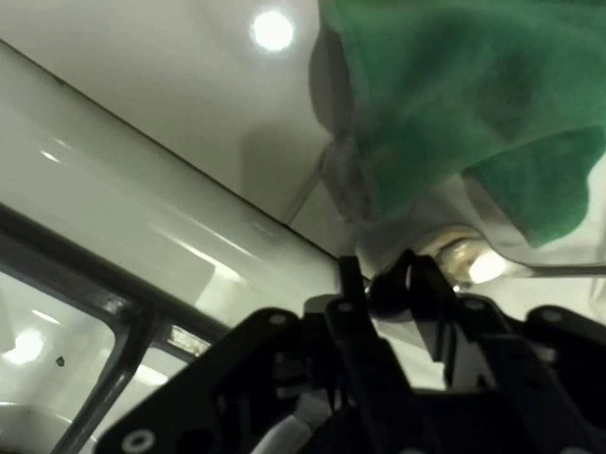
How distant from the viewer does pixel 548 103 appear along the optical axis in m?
0.137

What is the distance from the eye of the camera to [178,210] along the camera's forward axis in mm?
160

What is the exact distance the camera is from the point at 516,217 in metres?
0.169

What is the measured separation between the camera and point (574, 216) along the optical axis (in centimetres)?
17.0

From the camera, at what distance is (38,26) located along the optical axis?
137 mm

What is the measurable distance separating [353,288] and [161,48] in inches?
3.78

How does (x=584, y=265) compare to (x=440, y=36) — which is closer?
(x=440, y=36)

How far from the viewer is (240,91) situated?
15.4cm

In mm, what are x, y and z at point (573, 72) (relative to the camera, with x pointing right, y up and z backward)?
(76, 44, -131)

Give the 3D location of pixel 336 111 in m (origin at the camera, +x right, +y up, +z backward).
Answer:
(0.012, 0.040, -0.161)

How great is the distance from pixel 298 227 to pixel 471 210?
65 mm

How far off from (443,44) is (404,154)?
1.38 inches

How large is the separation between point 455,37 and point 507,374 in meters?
0.093

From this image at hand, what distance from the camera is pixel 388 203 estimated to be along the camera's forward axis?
0.527 ft

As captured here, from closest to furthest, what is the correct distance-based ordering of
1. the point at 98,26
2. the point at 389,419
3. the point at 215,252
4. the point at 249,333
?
the point at 389,419 → the point at 249,333 → the point at 98,26 → the point at 215,252

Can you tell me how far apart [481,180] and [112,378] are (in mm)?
146

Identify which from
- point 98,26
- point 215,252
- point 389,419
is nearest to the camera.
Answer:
point 389,419

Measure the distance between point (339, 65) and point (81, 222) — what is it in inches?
4.01

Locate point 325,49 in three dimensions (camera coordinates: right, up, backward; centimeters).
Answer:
(0.8, 6.0, -15.6)

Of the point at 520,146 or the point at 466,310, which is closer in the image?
the point at 466,310

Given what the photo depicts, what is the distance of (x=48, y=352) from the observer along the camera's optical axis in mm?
187

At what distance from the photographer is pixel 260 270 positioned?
0.556 feet

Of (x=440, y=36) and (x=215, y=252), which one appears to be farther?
(x=215, y=252)
